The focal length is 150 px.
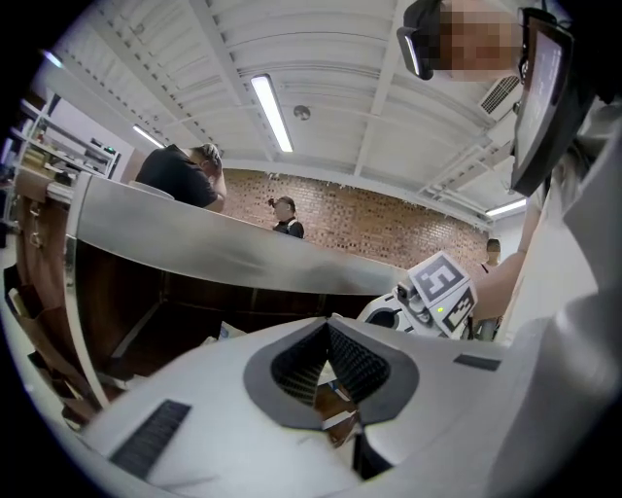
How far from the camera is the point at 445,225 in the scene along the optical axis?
7.548 ft

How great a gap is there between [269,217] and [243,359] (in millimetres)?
2545

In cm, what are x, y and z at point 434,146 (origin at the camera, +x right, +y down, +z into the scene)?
(154.0, -129.6, 135.9)

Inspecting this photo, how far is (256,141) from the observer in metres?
2.210

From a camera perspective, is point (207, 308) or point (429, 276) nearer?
point (429, 276)

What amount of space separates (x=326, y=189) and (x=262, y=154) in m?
1.468

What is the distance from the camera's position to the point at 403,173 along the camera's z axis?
7.089 ft

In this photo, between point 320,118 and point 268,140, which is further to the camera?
point 268,140

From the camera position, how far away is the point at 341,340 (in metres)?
0.086

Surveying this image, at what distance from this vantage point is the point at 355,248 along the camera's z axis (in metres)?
2.342

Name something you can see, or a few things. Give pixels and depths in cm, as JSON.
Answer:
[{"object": "brick wall", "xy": [388, 224], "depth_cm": 235.7}]

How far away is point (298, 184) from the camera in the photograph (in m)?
2.492

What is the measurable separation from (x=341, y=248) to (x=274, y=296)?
1854 millimetres

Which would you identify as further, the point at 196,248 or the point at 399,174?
the point at 399,174

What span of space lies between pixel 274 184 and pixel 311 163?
77.6 centimetres

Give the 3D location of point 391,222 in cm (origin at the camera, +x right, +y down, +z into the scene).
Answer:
(130.1, -41.7, 235.7)

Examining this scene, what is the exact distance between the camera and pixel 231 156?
101.14 inches

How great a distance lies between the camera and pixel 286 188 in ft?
8.155
